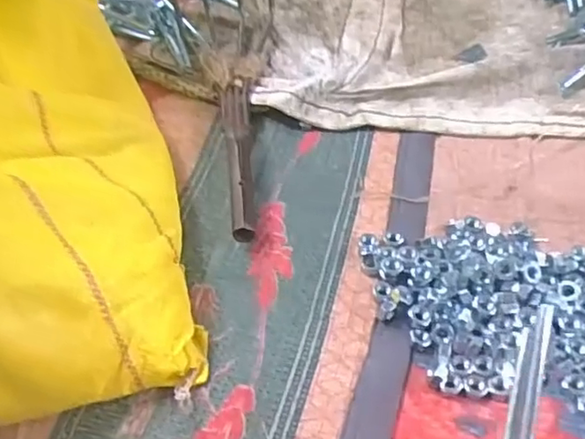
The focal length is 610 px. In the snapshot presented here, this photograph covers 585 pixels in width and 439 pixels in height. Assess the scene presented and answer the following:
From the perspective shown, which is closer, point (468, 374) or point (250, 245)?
point (468, 374)

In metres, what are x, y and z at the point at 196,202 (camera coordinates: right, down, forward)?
(-0.075, -0.013, 0.476)

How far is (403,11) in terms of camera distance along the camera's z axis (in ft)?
1.951

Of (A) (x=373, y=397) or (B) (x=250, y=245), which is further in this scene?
(B) (x=250, y=245)

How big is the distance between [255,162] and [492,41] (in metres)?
0.257

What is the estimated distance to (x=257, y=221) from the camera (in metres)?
0.452

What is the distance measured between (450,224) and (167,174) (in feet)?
0.705

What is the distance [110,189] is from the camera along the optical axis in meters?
0.410

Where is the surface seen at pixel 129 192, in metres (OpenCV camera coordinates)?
(-0.112, -0.018, 0.419)

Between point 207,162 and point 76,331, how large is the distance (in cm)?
20.5

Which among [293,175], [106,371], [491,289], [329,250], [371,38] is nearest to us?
[106,371]

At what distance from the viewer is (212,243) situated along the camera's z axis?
44.4 cm

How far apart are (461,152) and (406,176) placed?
0.168ft

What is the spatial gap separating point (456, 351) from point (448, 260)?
0.067 metres

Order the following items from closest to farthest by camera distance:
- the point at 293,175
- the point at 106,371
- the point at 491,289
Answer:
the point at 106,371 < the point at 491,289 < the point at 293,175

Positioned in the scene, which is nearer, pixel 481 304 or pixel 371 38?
pixel 481 304

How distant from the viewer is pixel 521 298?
386 millimetres

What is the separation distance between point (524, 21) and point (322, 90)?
0.714ft

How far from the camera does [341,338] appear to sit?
0.388 m

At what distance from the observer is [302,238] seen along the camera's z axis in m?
0.441

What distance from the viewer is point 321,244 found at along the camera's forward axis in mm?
436

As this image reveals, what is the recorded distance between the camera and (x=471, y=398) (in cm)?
35.7

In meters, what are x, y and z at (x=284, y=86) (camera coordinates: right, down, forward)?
(-0.007, -0.115, 0.530)
